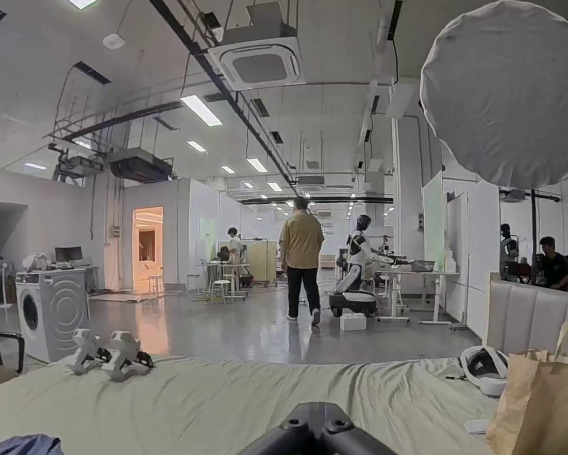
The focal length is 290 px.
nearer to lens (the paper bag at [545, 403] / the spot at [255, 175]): paper bag at [545, 403]
